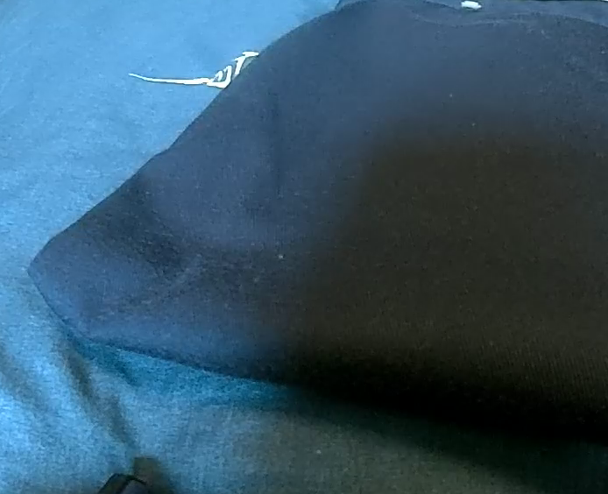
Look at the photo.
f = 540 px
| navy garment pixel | 561,236 |
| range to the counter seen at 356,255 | not found |
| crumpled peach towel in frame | no |
